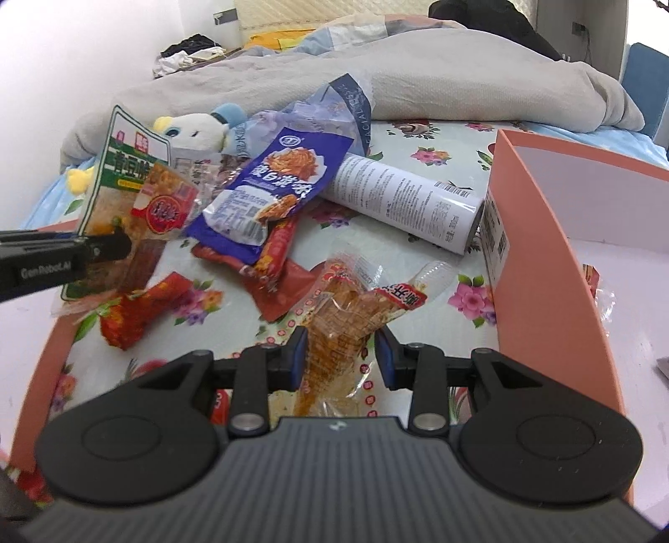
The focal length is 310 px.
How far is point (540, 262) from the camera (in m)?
0.152
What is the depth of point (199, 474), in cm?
3.9
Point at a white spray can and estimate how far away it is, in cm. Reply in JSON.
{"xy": [410, 201], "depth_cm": 27.6}
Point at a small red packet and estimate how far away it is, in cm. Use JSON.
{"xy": [138, 309], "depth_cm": 22.4}
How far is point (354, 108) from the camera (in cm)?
35.2
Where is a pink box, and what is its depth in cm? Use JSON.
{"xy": [544, 234], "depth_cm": 14.6}
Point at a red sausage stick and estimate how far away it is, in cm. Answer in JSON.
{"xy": [276, 247], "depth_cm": 26.3}
